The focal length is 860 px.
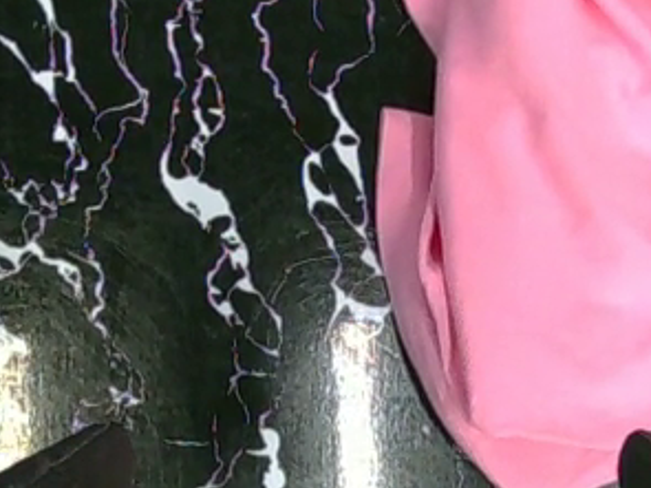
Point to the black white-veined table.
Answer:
[120, 241]

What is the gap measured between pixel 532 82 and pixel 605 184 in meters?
0.05

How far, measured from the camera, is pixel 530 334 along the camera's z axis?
315 millimetres

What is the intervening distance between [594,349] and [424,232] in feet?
0.26

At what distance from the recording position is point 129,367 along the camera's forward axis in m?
0.33

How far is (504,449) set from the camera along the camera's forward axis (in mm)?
322

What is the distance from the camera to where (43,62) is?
33.6cm

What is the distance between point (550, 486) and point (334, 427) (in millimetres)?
90

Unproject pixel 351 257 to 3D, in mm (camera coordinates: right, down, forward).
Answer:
(11, 6, 348)

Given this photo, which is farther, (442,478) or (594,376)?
(442,478)

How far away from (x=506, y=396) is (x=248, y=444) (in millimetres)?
102

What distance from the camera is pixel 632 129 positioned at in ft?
1.13

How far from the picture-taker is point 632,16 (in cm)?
34.2

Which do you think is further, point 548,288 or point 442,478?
point 442,478

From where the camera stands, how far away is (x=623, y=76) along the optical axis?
346mm

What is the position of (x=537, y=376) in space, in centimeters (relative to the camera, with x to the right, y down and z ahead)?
(7.9, 5.0, 31.4)

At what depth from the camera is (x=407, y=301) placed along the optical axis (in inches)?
13.33

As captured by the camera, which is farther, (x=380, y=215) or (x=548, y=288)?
(x=380, y=215)
